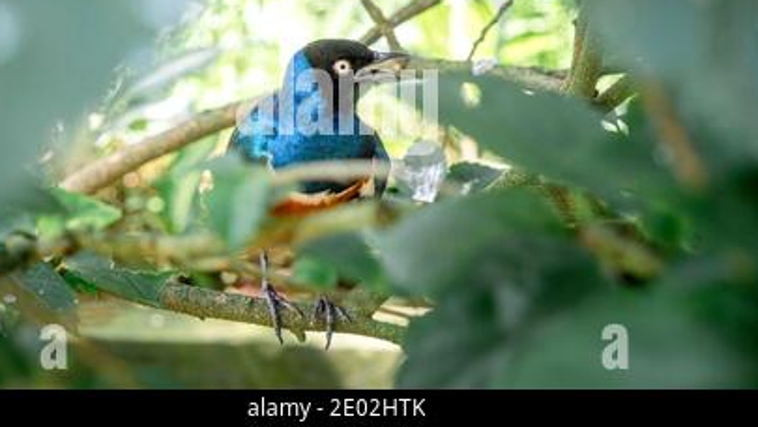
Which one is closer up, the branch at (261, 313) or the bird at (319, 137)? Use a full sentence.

Looking at the branch at (261, 313) and the bird at (319, 137), the camera sits closer to the branch.

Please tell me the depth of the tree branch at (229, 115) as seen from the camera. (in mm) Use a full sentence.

In this image, the depth of the tree branch at (229, 115) is roughly 967 millimeters.

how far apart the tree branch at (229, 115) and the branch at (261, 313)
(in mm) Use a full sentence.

A straight line from the tree branch at (229, 115) to the branch at (261, 313) would be 191 millimeters long.

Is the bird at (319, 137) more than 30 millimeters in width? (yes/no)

yes

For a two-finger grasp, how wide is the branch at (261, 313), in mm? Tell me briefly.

For the branch at (261, 313), the width is 11 millimeters.

